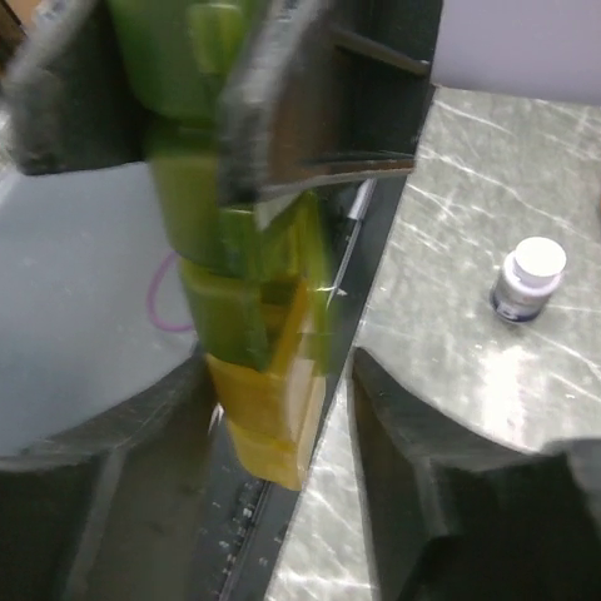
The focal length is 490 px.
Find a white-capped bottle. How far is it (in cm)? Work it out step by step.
Pixel: (532, 269)
Edge pixels: (501, 266), (552, 292)
Apparent span = √((552 − 501)² + (292 − 266)²) = 57 px
Real span ≈ 4.8 cm
Depth = focal length × real span ÷ apparent span = 490 × 4.8 ÷ 57 = 41.3 cm
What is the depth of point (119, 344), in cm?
53.0
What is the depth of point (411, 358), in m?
0.48
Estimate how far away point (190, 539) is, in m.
0.12
